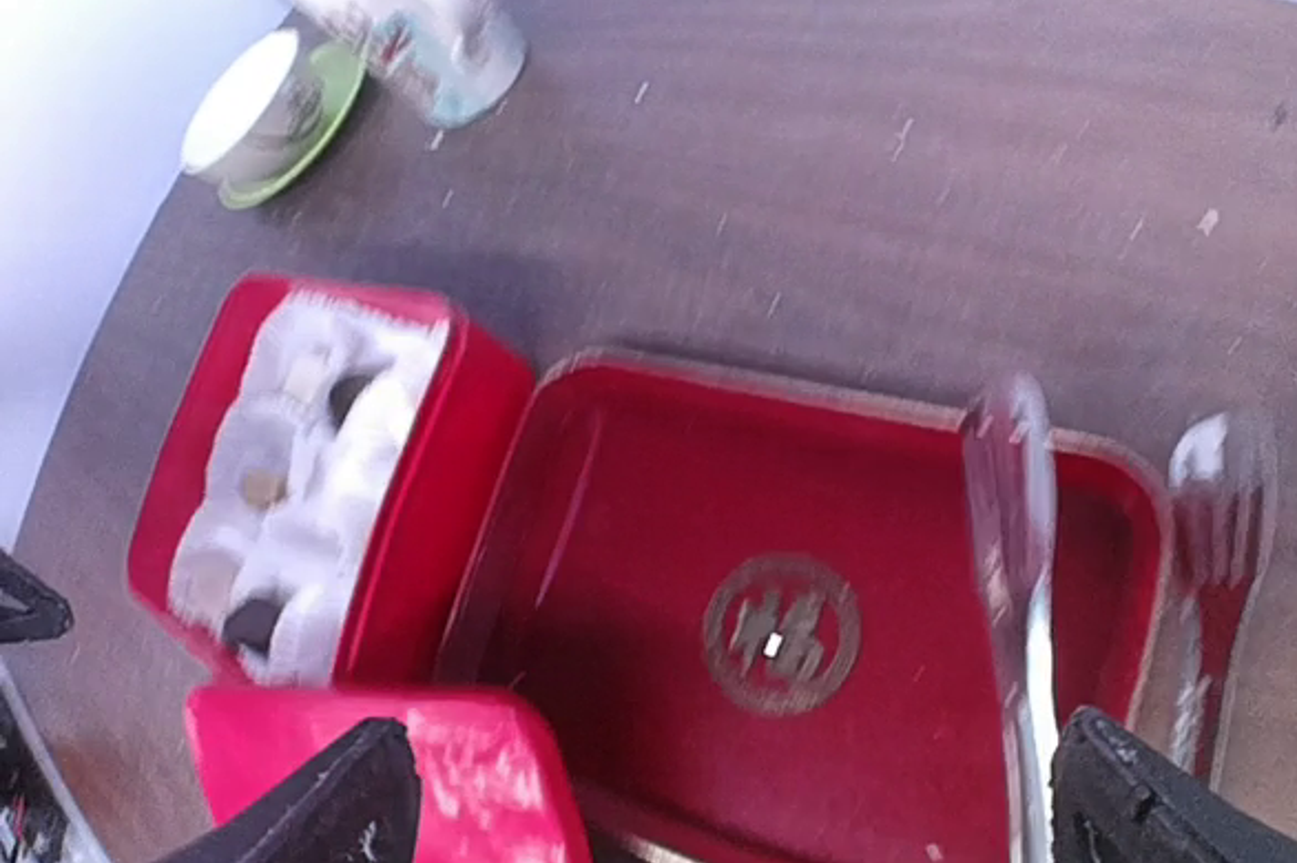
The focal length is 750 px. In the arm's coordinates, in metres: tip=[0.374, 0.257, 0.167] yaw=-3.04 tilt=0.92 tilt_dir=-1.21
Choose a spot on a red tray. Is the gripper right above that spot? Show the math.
Red tray: at (671, 494)
Where the gripper would land: (881, 731)
Error right in the picture ≈ -0.072 m
Error up in the picture ≈ 0.091 m
Picture right, in the arm's axes = (cos(yaw), sin(yaw)) = (cos(-3.04), sin(-3.04)) = (-0.995, -0.101)
Picture up, in the arm's axes = (-sin(yaw), cos(yaw)) = (0.101, -0.995)
Move = error right × picture right + error up × picture up = -0.072 × (-0.995, -0.101) + 0.091 × (0.101, -0.995) = (0.081, -0.083) m
New position = tip + move = (0.374, 0.257) + (0.081, -0.083) = (0.455, 0.174) m
Length of the move = √(0.081² + (-0.083)²) = 0.116 m
Lined up (within 0.02 m)? 0.116 ≥ 0.02, so no
